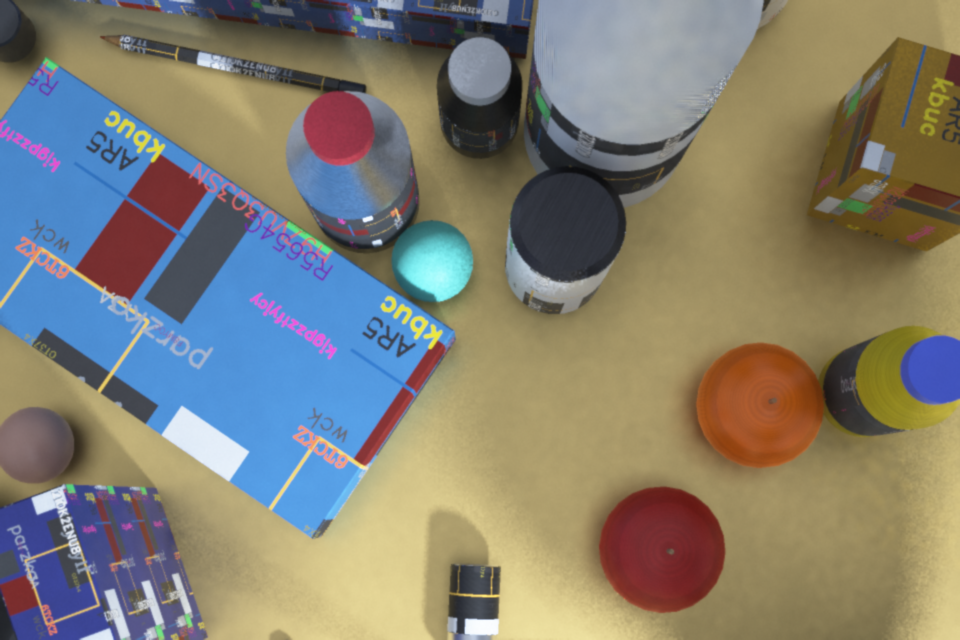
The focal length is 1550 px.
I want to know how far the box @ x=200, y=303 is from the camera.
Answer: Around 30.8 inches
So how far away from us is the pencil @ x=234, y=64 in this picture?
Answer: Around 33.0 inches
the depth at the ball @ x=35, y=445?
Answer: Around 30.8 inches
Estimate the camera's range to the spot at x=561, y=56.
Answer: Around 24.1 inches
